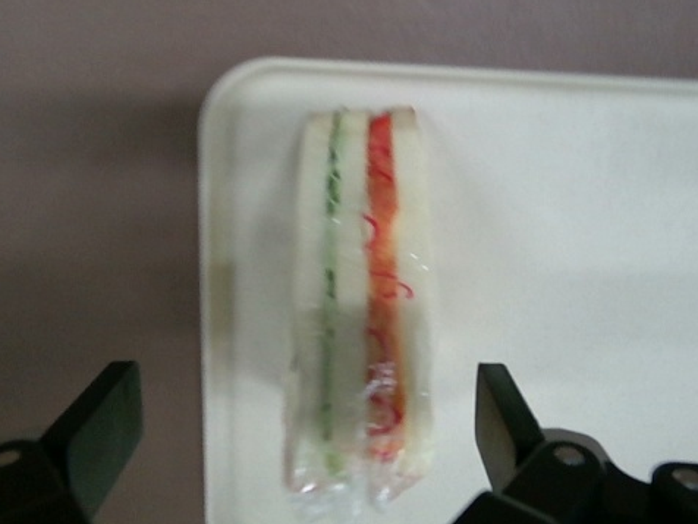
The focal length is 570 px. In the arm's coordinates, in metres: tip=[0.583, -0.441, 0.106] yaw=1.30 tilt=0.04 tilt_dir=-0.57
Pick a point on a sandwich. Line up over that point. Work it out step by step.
Sandwich: pixel (364, 313)
Where the gripper would land: (321, 318)
Gap right in the image: about 0.015 m
Gap up in the image: about 0.002 m
Image right, in the arm's axes = (cos(yaw), sin(yaw)) = (cos(1.30), sin(1.30)) = (0.267, 0.964)
Image up, in the arm's axes = (-sin(yaw), cos(yaw)) = (-0.964, 0.267)
Move = gap right * image right + gap up * image up = 0.015 * (0.267, 0.964) + 0.002 * (-0.964, 0.267) = (0.002, 0.015) m
Target = tip + move = (0.583, -0.441) + (0.002, 0.015) = (0.585, -0.426) m
Distance to move = sqrt(0.002^2 + 0.015^2) = 0.015 m
Lined up before moving (within 0.02 m)? 0.015 < 0.02, so yes
